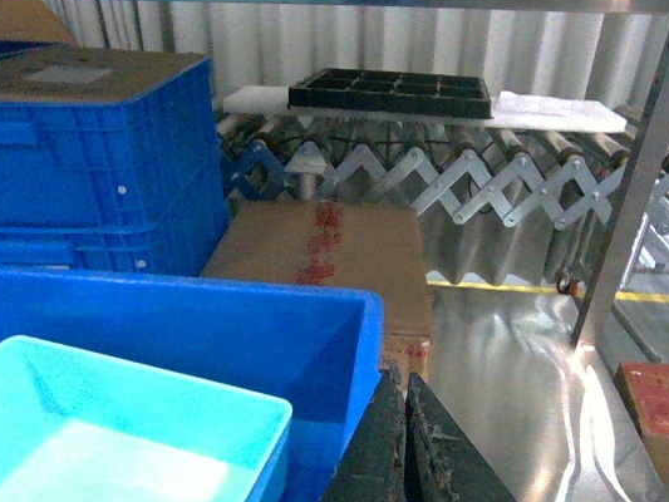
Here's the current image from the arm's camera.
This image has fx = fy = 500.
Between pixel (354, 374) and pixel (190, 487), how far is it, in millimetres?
230
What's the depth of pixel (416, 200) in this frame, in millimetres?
1107
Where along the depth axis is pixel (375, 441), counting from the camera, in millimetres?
76
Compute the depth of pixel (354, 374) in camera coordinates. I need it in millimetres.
388
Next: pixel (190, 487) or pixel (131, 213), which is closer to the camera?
pixel (190, 487)
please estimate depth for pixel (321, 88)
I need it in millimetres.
1297
